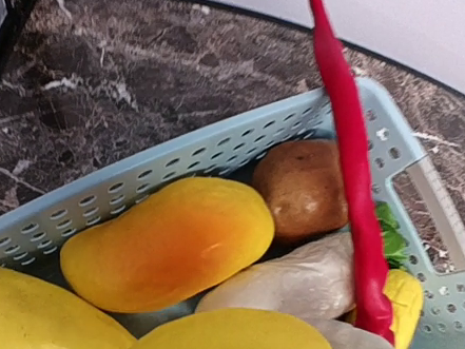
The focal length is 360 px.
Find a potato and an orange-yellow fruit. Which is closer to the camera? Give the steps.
Potato: at (304, 186), depth ≈ 21.1 cm
Orange-yellow fruit: at (168, 241), depth ≈ 17.6 cm
Depths: 17.6 < 21.1
Answer: orange-yellow fruit
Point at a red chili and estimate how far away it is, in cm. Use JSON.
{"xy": [352, 170], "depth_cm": 18.0}
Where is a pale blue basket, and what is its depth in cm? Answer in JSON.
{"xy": [198, 147], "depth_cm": 17.2}
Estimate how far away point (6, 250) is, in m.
0.159
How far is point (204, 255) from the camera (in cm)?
18.0
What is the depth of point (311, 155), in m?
0.219
